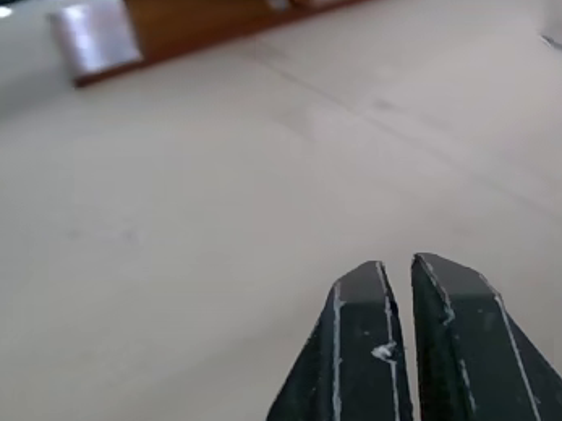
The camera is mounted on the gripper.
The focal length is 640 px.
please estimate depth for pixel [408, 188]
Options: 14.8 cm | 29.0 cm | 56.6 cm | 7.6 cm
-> 29.0 cm
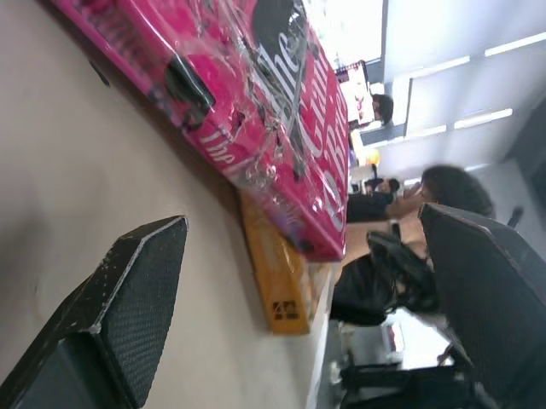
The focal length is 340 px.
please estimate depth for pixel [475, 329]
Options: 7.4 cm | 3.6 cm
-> 7.4 cm
